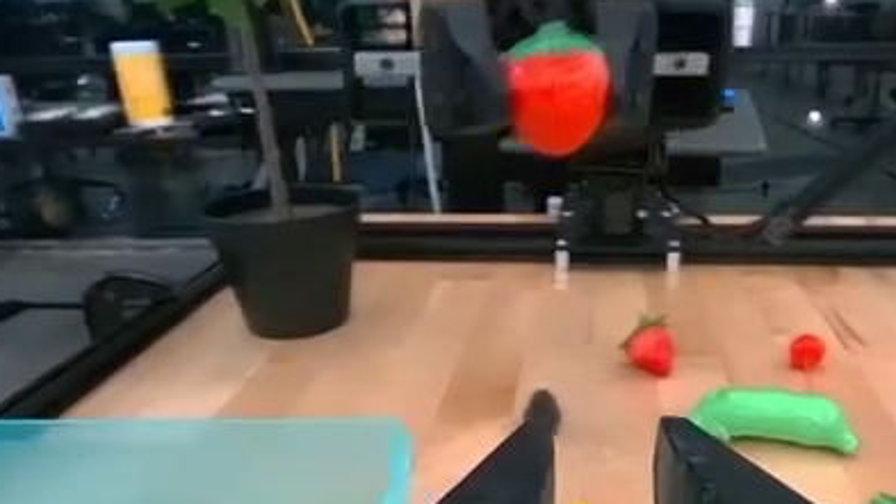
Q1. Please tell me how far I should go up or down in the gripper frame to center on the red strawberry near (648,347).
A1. 13.4 cm down.

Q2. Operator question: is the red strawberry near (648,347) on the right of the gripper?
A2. Yes.

